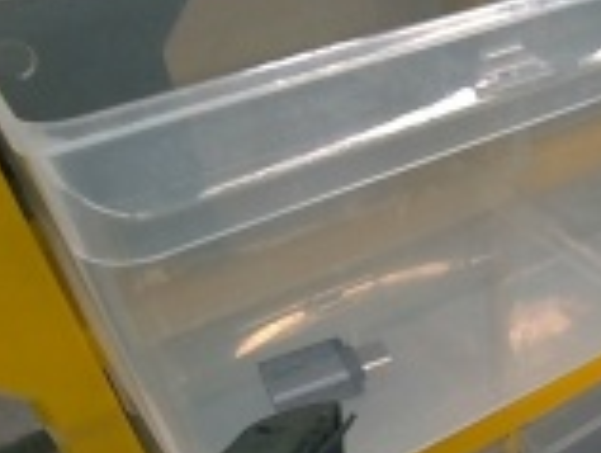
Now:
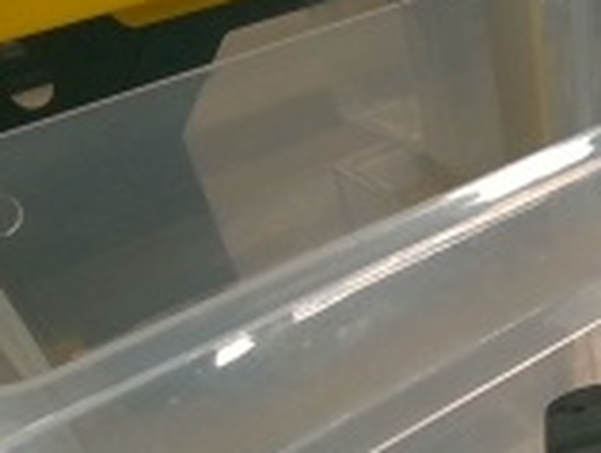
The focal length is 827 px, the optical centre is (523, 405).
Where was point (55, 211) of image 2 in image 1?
[62, 61]
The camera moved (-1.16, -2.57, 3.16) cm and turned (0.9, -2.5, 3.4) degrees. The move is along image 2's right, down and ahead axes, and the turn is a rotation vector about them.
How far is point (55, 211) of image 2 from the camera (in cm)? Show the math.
Match in image 1: (62, 61)
Lens distortion: too large to triangulate
Depth by eye ≈ 11.7 cm
